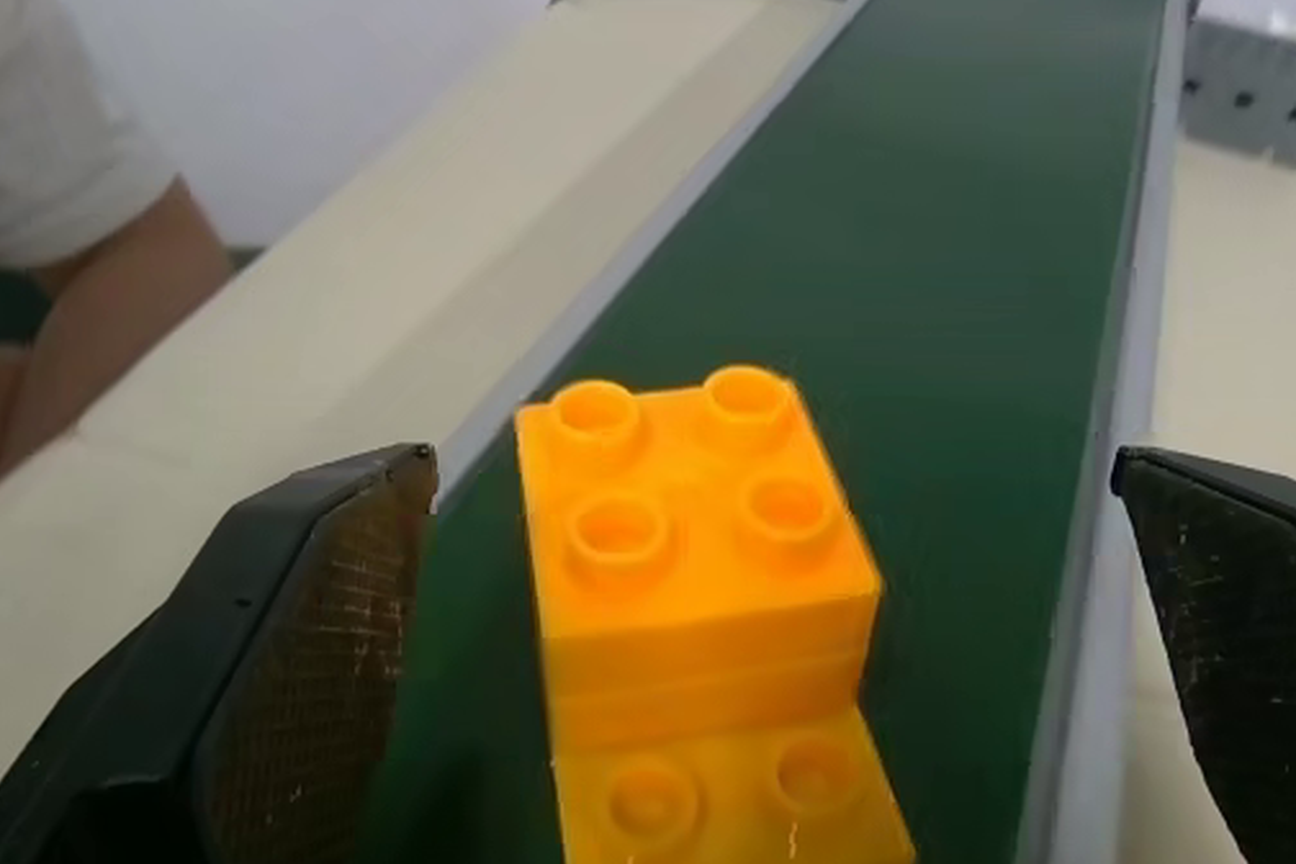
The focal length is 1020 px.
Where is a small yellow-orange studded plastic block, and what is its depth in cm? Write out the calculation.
Position in the image: (749, 829)
Edges: (566, 861), (896, 808)
Size in pixels = √((896 - 566)² + (861 - 808)²) = 334 px
Real size ≈ 3.0 cm
Distance from the camera = focal length · real size / size in pixels = 1020 · 3.0 / 334 = 9.2 cm
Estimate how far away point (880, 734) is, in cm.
10.9
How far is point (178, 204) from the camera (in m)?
0.57
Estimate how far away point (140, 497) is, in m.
0.24
